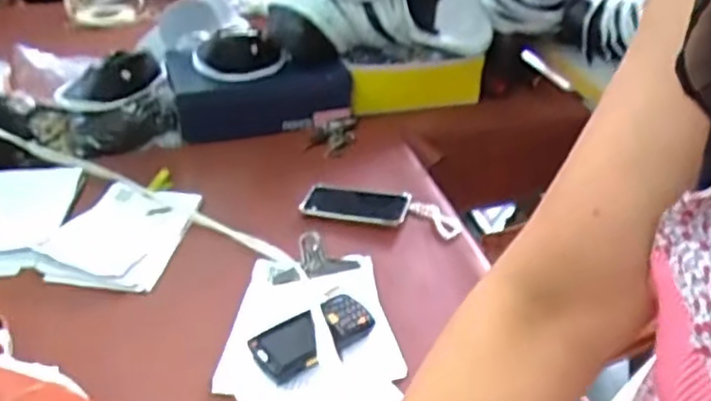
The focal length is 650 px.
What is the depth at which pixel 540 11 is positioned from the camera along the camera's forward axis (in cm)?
157.1

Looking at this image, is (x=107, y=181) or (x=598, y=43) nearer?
(x=107, y=181)

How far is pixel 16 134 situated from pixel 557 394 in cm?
104.8

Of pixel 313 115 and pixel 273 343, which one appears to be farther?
pixel 313 115

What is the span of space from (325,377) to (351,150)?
537 millimetres

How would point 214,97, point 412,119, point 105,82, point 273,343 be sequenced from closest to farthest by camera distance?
point 273,343
point 105,82
point 214,97
point 412,119

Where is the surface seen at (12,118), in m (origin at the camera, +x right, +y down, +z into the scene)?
(-0.598, -0.143, 1.130)

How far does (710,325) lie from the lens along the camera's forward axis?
0.822 feet

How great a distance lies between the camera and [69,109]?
3.897ft

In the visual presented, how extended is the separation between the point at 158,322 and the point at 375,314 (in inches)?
11.08

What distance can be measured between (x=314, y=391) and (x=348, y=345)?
67 mm

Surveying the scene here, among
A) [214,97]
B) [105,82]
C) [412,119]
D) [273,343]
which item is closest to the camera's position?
[273,343]

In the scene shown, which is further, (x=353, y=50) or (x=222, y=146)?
(x=353, y=50)

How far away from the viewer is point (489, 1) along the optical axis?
5.029ft

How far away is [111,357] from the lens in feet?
2.626

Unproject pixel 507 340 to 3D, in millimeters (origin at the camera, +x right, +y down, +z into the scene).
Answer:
(85, 79, 363)

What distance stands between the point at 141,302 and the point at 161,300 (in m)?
0.026

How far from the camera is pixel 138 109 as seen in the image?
45.20 inches

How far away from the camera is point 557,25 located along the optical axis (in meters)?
1.601

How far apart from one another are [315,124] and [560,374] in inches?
37.15

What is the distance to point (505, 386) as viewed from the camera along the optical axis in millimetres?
368

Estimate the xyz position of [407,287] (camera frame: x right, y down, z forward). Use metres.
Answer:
(0.068, 0.112, 0.840)

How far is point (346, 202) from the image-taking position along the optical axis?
3.283ft
